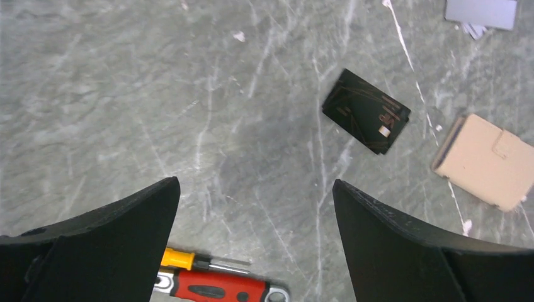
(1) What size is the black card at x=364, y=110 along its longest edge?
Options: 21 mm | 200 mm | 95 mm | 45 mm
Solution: 95 mm
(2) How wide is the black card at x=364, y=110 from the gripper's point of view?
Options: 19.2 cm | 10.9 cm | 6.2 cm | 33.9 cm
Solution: 6.2 cm
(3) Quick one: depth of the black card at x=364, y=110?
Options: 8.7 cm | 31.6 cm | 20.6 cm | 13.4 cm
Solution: 31.6 cm
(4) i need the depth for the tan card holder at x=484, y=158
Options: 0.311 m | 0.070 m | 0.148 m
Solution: 0.311 m
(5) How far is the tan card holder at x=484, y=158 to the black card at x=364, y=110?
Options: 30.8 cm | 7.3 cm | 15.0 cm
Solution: 15.0 cm
